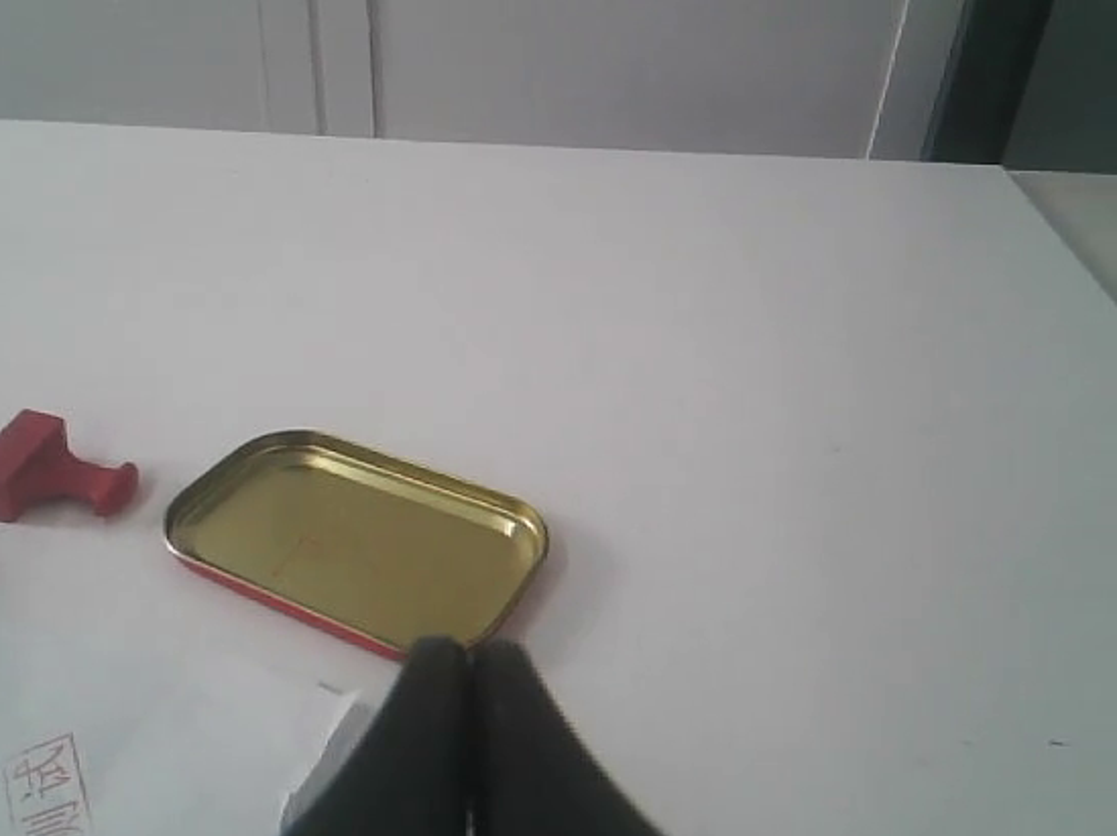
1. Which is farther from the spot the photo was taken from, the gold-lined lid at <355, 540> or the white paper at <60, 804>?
The gold-lined lid is more distant.
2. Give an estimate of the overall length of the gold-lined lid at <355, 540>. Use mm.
Probably 133 mm.
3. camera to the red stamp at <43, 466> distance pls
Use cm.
Approximately 38.3 cm.
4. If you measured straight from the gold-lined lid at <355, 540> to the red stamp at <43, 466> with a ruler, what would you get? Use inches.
Approximately 4.9 in.
